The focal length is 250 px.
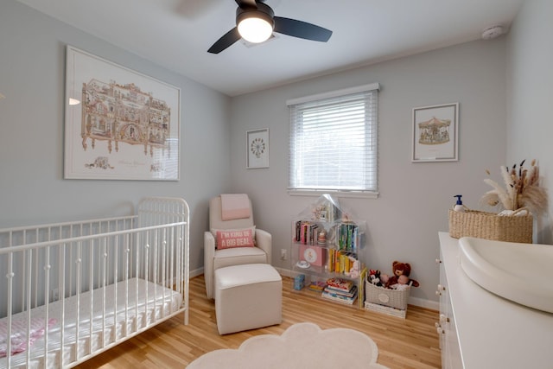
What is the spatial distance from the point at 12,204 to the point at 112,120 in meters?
0.97

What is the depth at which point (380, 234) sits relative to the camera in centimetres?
253

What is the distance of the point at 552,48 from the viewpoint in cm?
118

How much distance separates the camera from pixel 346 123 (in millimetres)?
2723

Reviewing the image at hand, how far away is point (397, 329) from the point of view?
199 cm

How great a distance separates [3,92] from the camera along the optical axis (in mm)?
1681

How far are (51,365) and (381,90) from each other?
3207 mm

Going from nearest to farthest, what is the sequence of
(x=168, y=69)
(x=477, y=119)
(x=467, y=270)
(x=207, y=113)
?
1. (x=467, y=270)
2. (x=477, y=119)
3. (x=168, y=69)
4. (x=207, y=113)

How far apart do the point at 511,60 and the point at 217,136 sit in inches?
119

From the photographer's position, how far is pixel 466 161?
2145 mm

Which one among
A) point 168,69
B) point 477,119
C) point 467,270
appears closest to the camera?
point 467,270

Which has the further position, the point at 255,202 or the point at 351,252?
the point at 255,202

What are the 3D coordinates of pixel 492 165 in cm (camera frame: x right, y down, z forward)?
(181, -16, 207)

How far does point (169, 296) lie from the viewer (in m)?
1.98

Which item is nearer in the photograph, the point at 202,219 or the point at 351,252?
the point at 351,252

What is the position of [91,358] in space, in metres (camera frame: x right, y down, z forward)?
(-1.18, 1.11, 1.58)

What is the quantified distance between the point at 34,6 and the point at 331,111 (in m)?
2.62

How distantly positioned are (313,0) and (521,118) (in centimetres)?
159

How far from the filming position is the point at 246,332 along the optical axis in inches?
76.7

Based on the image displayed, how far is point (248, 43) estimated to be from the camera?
2061 mm

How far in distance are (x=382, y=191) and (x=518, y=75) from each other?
1296 millimetres

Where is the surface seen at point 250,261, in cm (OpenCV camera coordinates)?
(-26, 76, 245)

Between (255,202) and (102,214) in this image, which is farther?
(255,202)
